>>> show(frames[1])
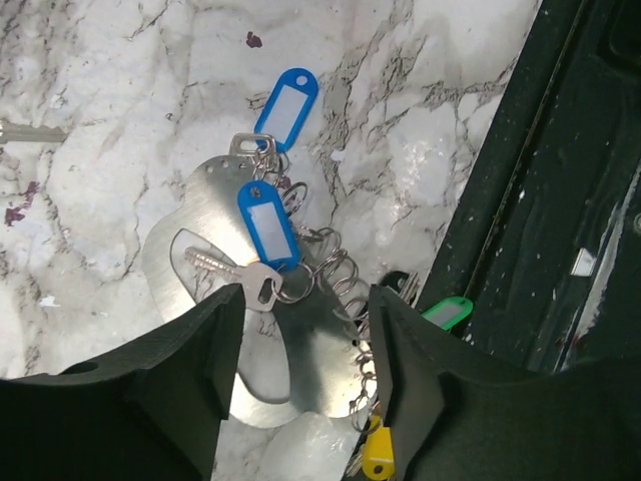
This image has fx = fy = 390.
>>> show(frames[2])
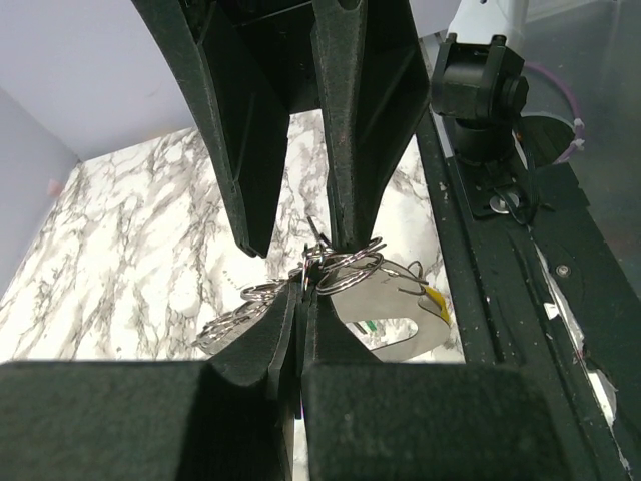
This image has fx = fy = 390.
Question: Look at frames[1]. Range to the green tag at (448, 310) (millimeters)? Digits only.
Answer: 219

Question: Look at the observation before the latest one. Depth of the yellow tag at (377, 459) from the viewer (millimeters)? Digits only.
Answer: 222

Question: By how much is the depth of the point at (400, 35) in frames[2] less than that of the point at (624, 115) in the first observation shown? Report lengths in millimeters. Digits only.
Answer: 92

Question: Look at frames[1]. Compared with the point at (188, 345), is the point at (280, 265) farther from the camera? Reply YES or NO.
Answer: YES

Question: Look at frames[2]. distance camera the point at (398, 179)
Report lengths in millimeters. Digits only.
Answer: 515

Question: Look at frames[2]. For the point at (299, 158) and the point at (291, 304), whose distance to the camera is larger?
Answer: point at (299, 158)

